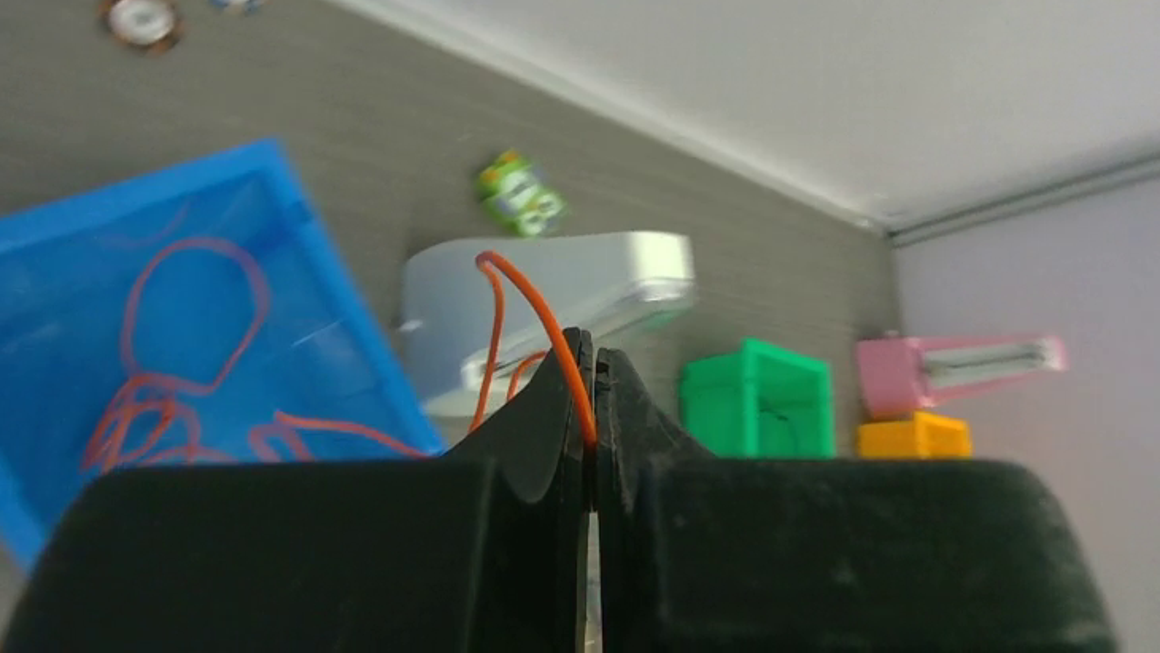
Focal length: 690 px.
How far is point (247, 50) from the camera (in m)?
0.43
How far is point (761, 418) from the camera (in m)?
0.66
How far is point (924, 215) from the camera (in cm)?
96.3
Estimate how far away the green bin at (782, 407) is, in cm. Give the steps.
Actual size ≈ 14.1 cm
Edge pixels: (680, 397), (831, 397)
Size in pixels = 831 - 680 = 151 px
Distance = focal length × actual size / size in pixels = 690 × 14.1 / 151 = 64.4 cm
